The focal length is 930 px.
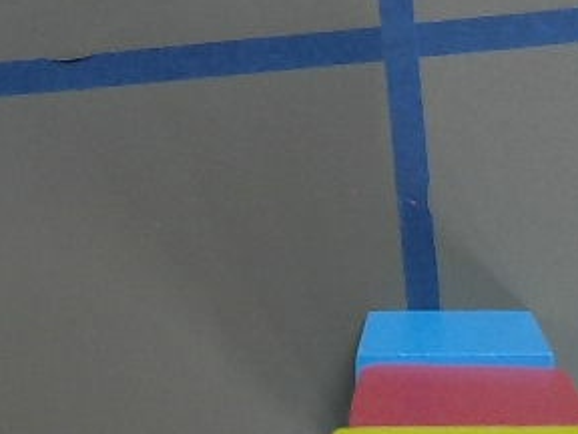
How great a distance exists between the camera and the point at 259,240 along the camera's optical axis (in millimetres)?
280

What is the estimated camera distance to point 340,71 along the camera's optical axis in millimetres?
270

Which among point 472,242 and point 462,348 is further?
point 472,242

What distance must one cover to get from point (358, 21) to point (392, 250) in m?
0.068

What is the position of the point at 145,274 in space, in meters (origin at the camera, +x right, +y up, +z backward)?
(-0.042, -0.017, -0.286)

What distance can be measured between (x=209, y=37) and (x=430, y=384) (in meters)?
0.125

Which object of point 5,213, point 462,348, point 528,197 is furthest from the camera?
point 5,213

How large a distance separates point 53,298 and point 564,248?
153mm

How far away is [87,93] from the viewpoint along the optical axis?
28.2 centimetres

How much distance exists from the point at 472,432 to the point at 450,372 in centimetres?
5.2

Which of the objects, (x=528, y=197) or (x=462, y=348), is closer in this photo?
(x=462, y=348)

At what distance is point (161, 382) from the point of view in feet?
0.950

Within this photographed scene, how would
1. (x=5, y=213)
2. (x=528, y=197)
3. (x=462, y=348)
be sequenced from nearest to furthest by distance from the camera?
(x=462, y=348)
(x=528, y=197)
(x=5, y=213)

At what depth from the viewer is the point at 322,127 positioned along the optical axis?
10.74 inches

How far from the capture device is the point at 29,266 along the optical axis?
0.955ft

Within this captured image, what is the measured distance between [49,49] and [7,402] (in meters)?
0.107

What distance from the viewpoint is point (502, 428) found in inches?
6.44

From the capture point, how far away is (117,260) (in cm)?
28.7

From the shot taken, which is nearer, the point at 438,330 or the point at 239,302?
the point at 438,330

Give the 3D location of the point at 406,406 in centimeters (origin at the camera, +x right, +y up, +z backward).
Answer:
(2.4, -3.9, -19.2)

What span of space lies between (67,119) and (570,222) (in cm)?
15.1

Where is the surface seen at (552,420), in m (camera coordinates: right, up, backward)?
(0.052, -0.041, -0.183)

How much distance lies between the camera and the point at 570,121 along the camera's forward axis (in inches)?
10.30
